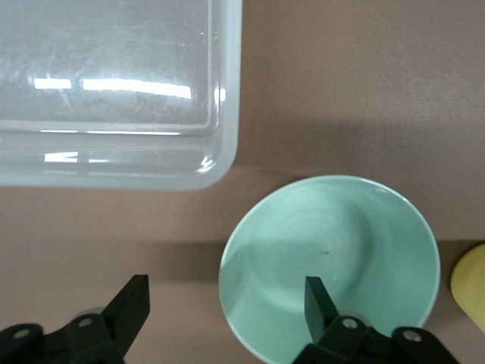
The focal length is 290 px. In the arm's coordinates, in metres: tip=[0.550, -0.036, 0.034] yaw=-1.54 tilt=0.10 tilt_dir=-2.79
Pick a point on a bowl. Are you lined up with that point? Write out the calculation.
Bowl: at (333, 250)
Going straight down, the gripper lands at: (226, 296)
Offset right in the picture ~ 0.072 m
Offset up in the picture ~ 0.009 m
Picture right, in the arm's axes = (cos(yaw), sin(yaw)) = (cos(-1.54), sin(-1.54)) = (0.031, -1.000)
Picture up, in the arm's axes = (-sin(yaw), cos(yaw)) = (1.000, 0.031)
Move = offset right * picture right + offset up * picture up = 0.072 * (0.031, -1.000) + 0.009 * (1.000, 0.031) = (0.011, -0.072) m
New position = tip + move = (0.550, -0.036) + (0.011, -0.072) = (0.561, -0.108) m
Length of the move = sqrt(0.011**2 + (-0.072)**2) = 0.073 m
Lined up (within 0.02 m)? 0.073 >= 0.02, so no
